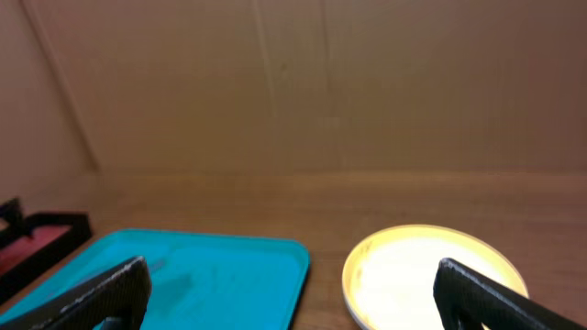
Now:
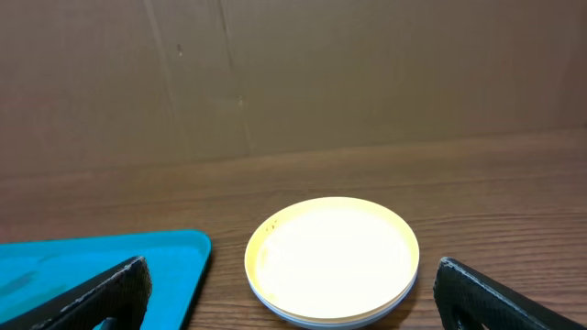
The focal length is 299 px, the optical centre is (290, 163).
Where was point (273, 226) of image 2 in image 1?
[368, 248]
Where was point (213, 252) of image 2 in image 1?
[310, 266]
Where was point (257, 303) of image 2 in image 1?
[351, 322]
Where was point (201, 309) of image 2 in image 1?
[302, 320]
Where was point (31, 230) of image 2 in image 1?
[161, 221]
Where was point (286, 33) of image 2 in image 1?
[387, 56]
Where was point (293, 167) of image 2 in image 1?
[384, 187]
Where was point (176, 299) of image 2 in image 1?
[280, 304]
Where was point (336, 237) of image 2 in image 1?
[431, 269]
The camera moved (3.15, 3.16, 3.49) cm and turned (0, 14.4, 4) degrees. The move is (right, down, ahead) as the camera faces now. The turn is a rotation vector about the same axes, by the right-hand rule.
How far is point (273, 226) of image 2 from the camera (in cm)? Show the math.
In image 1: (368, 248)
Lens distortion: small
With the camera's turn undone = (368, 248) rotated by (0, -14.4, -4) degrees = (297, 242)
Disparity in x = 297 − 273 = 24 px
Pixels from centre = 297 − 290 = 7 px
Depth = (focal length × move right − pixels from centre × move ahead) ÷ disparity = (299 × 3.15 − 7 × 3.49) ÷ 24 = (941.85 − 24.43) ÷ 24 = 917.42 ÷ 24 = 38.2 cm
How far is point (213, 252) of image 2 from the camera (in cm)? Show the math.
In image 1: (310, 266)
Lens distortion: small
With the camera's turn undone = (310, 266) rotated by (0, -14.4, -4) degrees = (242, 268)
Disparity in x = 242 − 213 = 29 px
Pixels from centre = 242 − 290 = -48 px
Depth = (focal length × move right − pixels from centre × move ahead) ÷ disparity = (299 × 3.15 − (-48) × 3.49) ÷ 29 = (941.85 − (-167.52)) ÷ 29 = 1109.37 ÷ 29 = 38.3 cm
